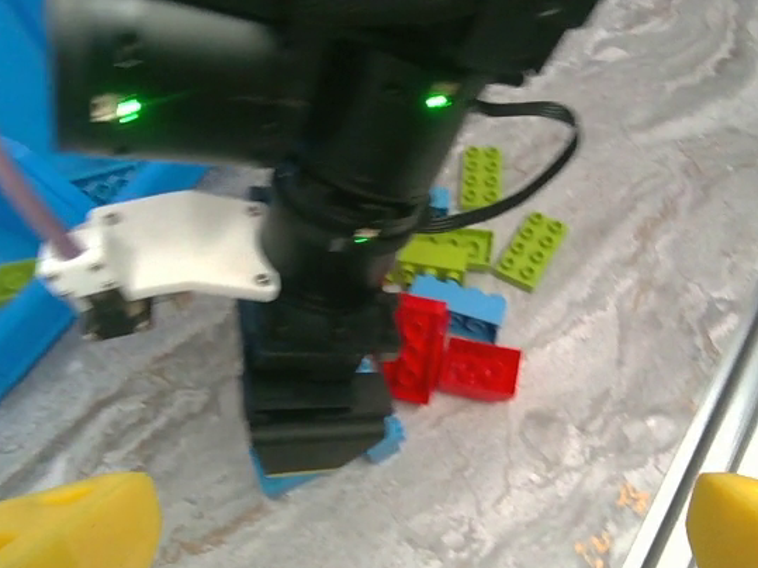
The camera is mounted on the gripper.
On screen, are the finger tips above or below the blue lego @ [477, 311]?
below
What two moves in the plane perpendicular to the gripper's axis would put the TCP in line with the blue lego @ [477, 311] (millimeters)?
right 37 mm / down 91 mm
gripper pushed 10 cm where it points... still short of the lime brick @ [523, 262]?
yes
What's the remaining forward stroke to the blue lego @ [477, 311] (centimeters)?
about 25.1 cm
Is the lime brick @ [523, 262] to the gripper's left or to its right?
right
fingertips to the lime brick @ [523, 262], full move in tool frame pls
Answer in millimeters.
right 76 mm / down 79 mm / forward 308 mm
